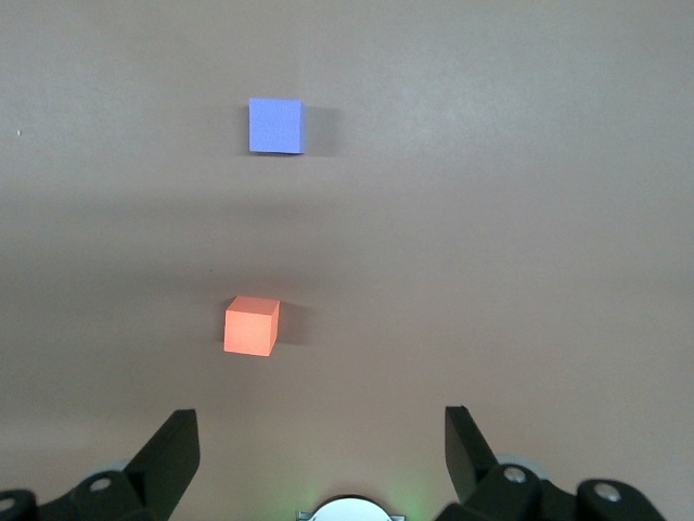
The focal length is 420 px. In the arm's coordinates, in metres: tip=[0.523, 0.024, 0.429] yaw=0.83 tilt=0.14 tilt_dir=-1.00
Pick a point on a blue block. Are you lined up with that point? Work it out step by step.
Blue block: pixel (275, 130)
Going straight down, the gripper lands at: (349, 228)
Gap right in the image ≈ -0.082 m
Gap up in the image ≈ 0.127 m
Image right, in the arm's axes = (cos(yaw), sin(yaw)) = (cos(0.83), sin(0.83)) = (0.675, 0.738)
Image up, in the arm's axes = (-sin(yaw), cos(yaw)) = (-0.738, 0.675)
Move = gap right × image right + gap up × image up = -0.082 × (0.675, 0.738) + 0.127 × (-0.738, 0.675) = (-0.149, 0.025) m
Target = tip + move = (0.523, 0.024) + (-0.149, 0.025) = (0.374, 0.049) m
Distance to move = √((-0.149)² + 0.025²) = 0.151 m
Lined up (within 0.02 m)? 0.151 ≥ 0.02, so no
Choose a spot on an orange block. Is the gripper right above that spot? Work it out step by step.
Orange block: pixel (252, 319)
Going straight down, the gripper lands at: (349, 228)
Gap right in the image ≈ -0.128 m
Gap up in the image ≈ -0.109 m
Image right, in the arm's axes = (cos(yaw), sin(yaw)) = (cos(0.83), sin(0.83)) = (0.675, 0.738)
Image up, in the arm's axes = (-sin(yaw), cos(yaw)) = (-0.738, 0.675)
Move = gap right × image right + gap up × image up = -0.128 × (0.675, 0.738) + (-0.109) × (-0.738, 0.675) = (-0.006, -0.168) m
Target = tip + move = (0.523, 0.024) + (-0.006, -0.168) = (0.517, -0.144) m
Distance to move = √((-0.006)² + (-0.168)²) = 0.168 m
Lined up (within 0.02 m)? 0.168 ≥ 0.02, so no
